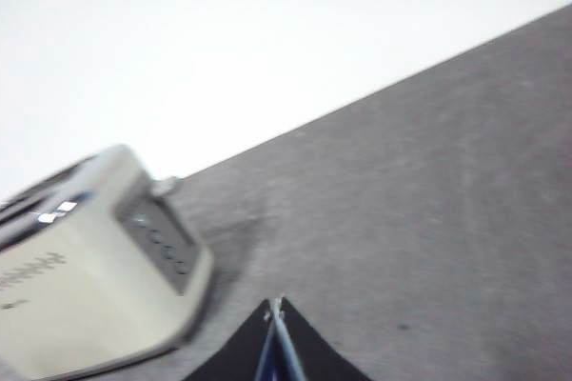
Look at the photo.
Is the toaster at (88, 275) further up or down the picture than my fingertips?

Up.

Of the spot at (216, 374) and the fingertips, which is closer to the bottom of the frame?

The spot at (216, 374).

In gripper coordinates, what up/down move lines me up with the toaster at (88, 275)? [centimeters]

Down: 10.1 centimeters.

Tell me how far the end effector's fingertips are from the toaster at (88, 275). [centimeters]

Approximately 29.6 centimeters.

